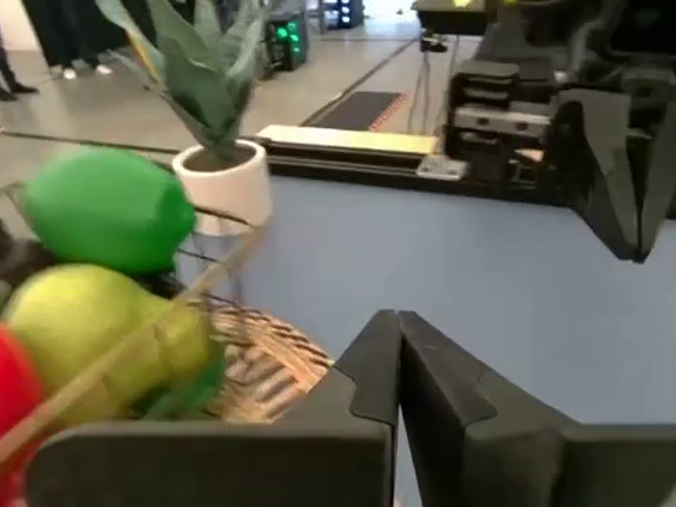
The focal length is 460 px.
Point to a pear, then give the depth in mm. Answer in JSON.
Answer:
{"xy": [99, 331], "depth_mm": 205}

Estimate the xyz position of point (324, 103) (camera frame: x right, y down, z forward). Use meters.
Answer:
(-0.101, -1.169, 3.569)

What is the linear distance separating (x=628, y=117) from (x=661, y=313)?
0.665ft

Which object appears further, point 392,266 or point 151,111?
point 151,111

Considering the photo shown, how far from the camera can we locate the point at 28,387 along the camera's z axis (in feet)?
0.56

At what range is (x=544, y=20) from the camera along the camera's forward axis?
0.996ft

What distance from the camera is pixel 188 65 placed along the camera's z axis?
392 mm

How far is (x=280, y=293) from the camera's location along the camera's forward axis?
404 mm

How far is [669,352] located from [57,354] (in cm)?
37.3

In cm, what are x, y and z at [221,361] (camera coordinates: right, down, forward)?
(-7.1, 6.6, 28.0)

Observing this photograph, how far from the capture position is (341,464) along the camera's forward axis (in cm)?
3.4

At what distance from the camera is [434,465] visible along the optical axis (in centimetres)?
7.4

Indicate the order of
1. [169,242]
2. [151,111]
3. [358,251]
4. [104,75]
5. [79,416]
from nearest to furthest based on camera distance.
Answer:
1. [79,416]
2. [169,242]
3. [358,251]
4. [151,111]
5. [104,75]

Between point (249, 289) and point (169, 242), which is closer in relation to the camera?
point (169, 242)

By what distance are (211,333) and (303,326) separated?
0.12 meters

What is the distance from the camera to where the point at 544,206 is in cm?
48.1

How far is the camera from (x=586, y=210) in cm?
20.7

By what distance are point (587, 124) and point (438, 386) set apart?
18.6 centimetres
